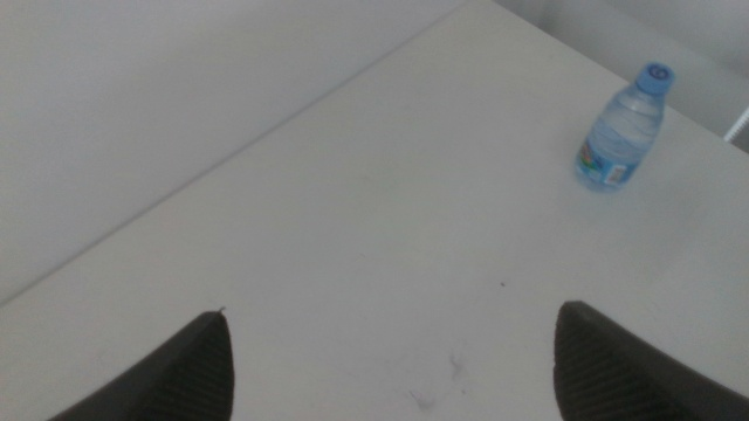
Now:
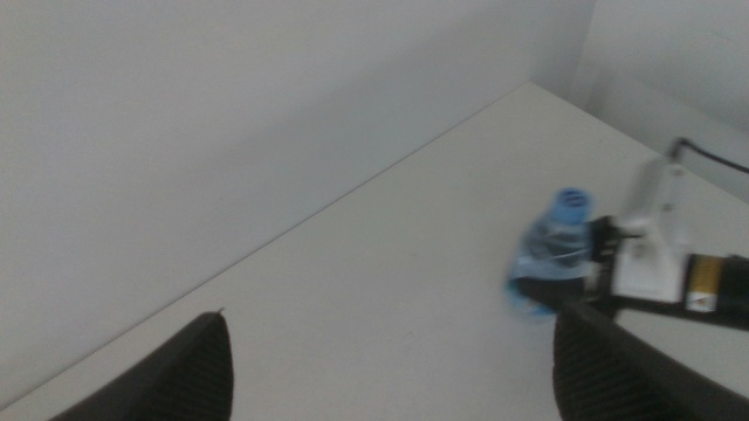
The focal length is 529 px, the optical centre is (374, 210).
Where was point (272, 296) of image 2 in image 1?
[218, 222]
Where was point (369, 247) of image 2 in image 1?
[317, 170]
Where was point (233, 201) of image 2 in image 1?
[169, 123]
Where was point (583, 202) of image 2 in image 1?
moved
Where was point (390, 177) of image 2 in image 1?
[338, 97]
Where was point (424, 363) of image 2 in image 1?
[374, 282]
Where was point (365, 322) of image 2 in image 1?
[315, 245]
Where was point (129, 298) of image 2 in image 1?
[62, 228]
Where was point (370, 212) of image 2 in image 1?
[318, 134]
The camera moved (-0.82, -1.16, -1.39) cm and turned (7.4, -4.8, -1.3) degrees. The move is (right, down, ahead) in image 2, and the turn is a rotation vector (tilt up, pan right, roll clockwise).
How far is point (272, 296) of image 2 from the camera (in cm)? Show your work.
Same point in image 1: (218, 222)
Lens distortion: small
Corrected for the turn = (218, 222) rotated by (-7.4, 4.8, 1.3) degrees = (263, 287)
Disparity in x = 263 - 272 = -9 px, too small to triangulate
Depth ≈ 64.6 cm
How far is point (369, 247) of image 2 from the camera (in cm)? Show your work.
Same point in image 1: (317, 170)
Lens distortion: small
Corrected for the turn = (317, 170) rotated by (-7.4, 4.8, 1.3) degrees = (362, 238)
Disparity in y = 238 - 247 = -9 px, too small to triangulate
Depth ≈ 68.4 cm
